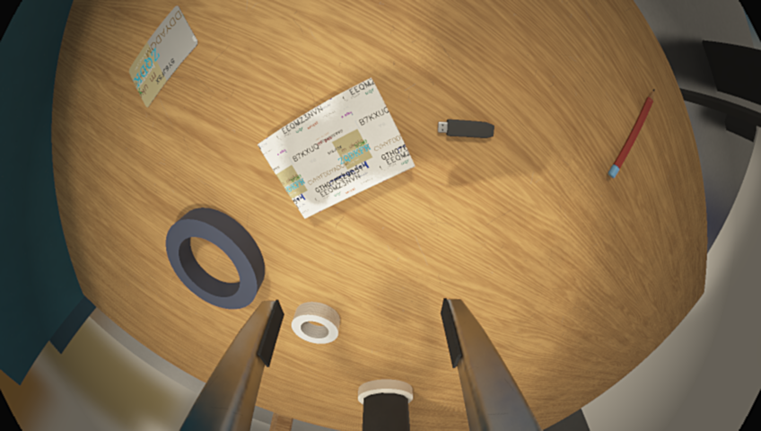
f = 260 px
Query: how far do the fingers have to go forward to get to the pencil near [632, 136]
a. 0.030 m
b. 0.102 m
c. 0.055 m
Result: b
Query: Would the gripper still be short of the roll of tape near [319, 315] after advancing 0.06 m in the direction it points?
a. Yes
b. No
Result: a
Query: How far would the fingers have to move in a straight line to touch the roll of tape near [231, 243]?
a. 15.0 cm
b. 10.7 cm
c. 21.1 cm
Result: a
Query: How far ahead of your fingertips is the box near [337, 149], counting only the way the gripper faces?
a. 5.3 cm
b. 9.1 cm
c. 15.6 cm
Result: b
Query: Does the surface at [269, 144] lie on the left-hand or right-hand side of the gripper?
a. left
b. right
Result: a
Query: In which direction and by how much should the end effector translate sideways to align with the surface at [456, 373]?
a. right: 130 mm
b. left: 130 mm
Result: a
